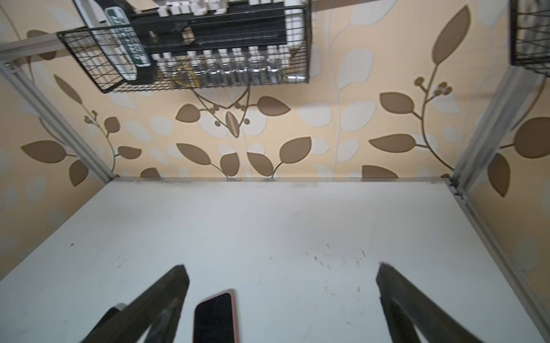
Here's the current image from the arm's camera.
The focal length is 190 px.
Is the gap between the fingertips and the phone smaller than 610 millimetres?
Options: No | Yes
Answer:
Yes
